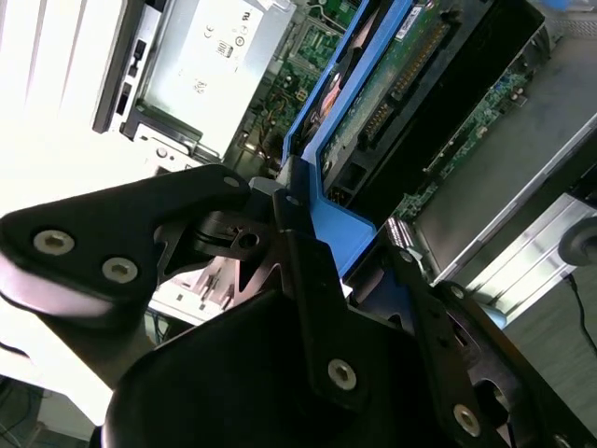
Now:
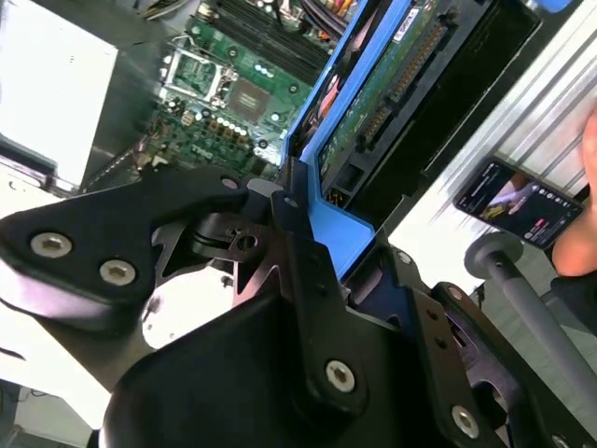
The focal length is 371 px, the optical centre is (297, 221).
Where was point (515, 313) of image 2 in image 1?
[546, 311]
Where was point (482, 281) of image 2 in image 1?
[575, 268]
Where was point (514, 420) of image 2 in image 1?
on the gripper
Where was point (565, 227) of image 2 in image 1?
out of view
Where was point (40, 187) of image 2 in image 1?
[188, 154]
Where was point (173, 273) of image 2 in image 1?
on the gripper
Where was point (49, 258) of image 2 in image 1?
on the gripper
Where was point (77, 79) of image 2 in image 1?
[247, 38]
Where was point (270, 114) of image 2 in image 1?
hidden
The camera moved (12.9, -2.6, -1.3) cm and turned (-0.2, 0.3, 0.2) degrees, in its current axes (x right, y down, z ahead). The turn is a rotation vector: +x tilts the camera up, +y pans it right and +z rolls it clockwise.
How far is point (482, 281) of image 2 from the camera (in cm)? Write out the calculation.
Match in image 1: (575, 268)
Lens distortion: small
Corrected for the turn = (575, 268) rotated by (0.2, -0.3, -0.2) degrees = (572, 266)
Shift in x = 572 − 482 = 90 px
Pixels from centre = 572 − 297 = 275 px
Depth = (focal length × move right − pixels from centre × move ahead) / shift = (371 × 12.9 − 275 × (-1.3)) / 90 = (4785.9 − (-357.5)) / 90 = 5143.4 / 90 = 57.1 cm
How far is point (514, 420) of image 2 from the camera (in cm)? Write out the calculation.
Match in image 1: it moves with the camera, so can't triangulate
Estimated depth ≈ 8.6 cm
